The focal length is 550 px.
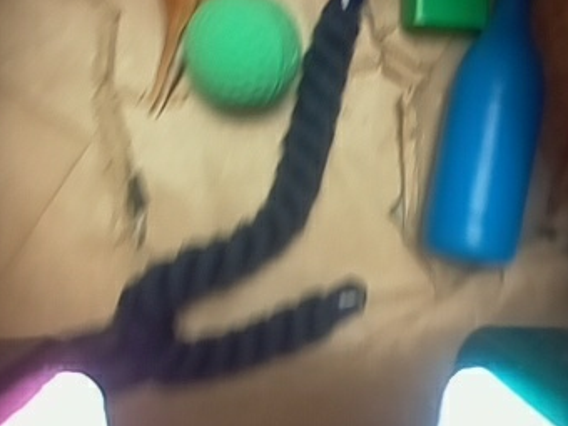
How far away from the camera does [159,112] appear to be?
0.208 metres

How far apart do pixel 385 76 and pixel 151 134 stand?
9.4 cm

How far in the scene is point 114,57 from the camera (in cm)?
20.7

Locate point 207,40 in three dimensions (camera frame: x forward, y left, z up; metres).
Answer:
(0.184, 0.026, 0.059)

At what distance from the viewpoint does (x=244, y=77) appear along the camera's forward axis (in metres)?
0.186

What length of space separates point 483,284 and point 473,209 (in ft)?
0.115

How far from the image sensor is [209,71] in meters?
0.186

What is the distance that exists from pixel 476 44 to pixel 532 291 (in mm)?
91

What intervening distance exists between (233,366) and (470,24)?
0.154 meters

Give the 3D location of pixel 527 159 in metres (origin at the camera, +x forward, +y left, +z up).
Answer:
(0.194, -0.085, 0.018)

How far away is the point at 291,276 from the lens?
0.689 feet

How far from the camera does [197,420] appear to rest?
0.677 feet

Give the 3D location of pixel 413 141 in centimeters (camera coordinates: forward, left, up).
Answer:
(21.3, -5.0, 2.7)

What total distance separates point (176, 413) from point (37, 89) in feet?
0.441

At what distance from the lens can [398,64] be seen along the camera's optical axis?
21.3 centimetres

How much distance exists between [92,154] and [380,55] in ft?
0.385

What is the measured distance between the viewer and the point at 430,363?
20.9 centimetres

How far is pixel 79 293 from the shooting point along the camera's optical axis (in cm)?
20.5
